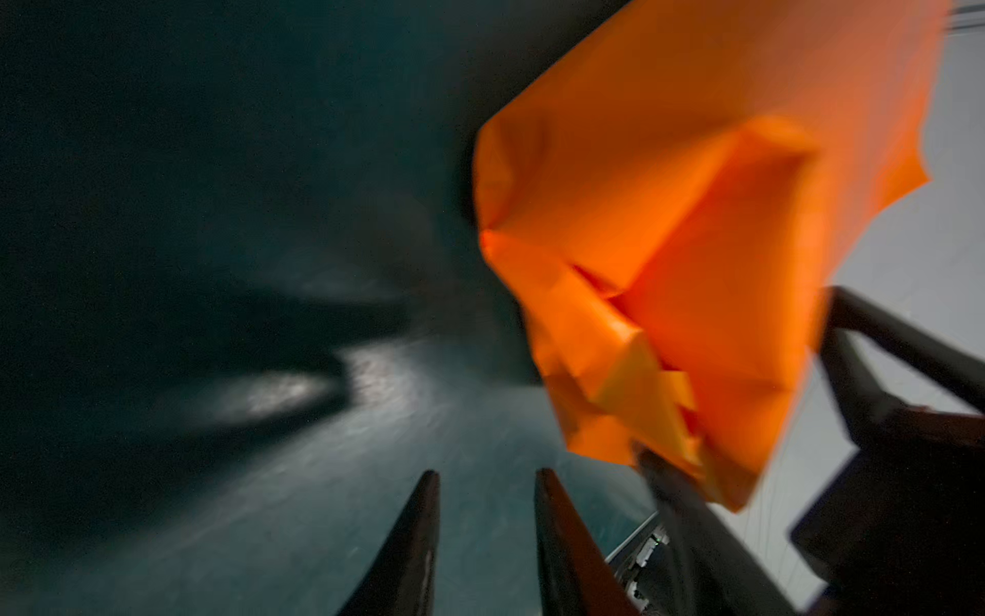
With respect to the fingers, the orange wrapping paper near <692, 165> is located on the right.
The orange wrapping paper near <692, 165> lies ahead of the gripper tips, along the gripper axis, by 1.6 cm.
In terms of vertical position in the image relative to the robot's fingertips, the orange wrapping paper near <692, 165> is further up.
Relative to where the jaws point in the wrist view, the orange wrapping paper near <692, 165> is 7.9 cm up.
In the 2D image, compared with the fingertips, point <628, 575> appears lower.
